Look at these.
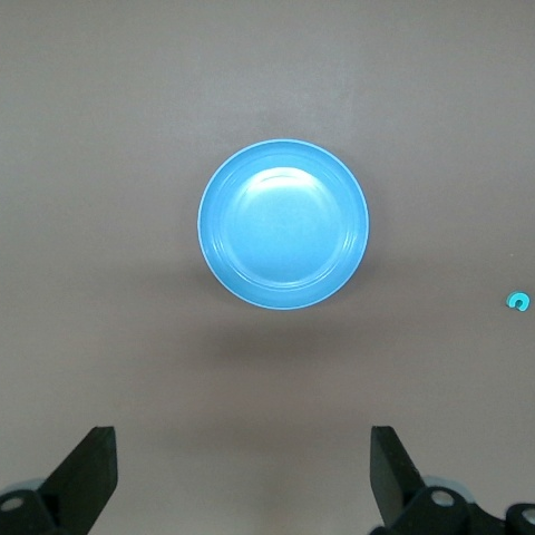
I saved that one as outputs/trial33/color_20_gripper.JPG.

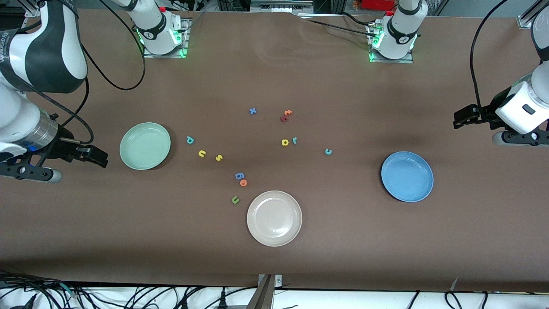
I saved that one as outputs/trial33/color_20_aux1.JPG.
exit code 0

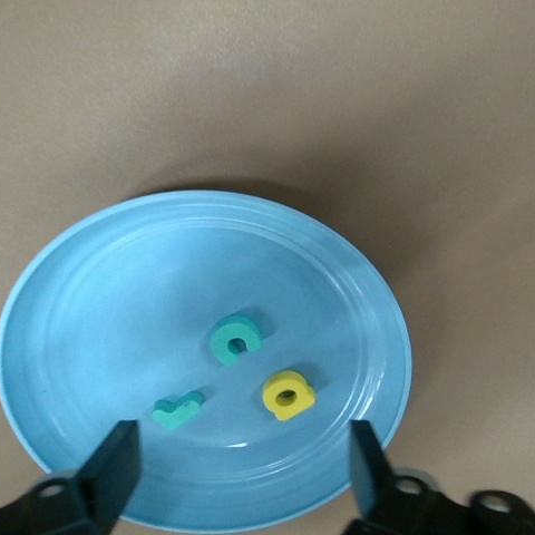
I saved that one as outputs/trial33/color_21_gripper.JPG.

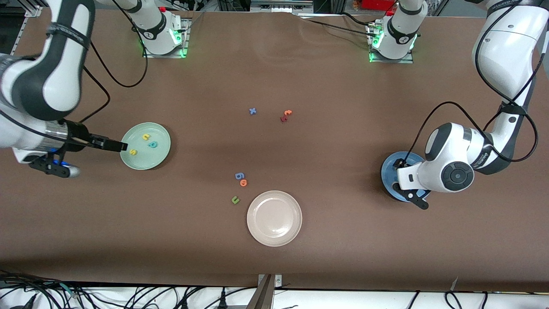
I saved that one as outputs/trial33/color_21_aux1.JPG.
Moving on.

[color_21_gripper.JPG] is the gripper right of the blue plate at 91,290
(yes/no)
yes

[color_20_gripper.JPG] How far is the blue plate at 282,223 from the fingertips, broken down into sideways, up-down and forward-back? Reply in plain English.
Move 22mm right, 89mm up and 364mm forward.

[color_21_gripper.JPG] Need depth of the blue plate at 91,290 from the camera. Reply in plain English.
207mm.

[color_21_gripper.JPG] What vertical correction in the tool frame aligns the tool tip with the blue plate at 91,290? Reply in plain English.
Go 50mm up.

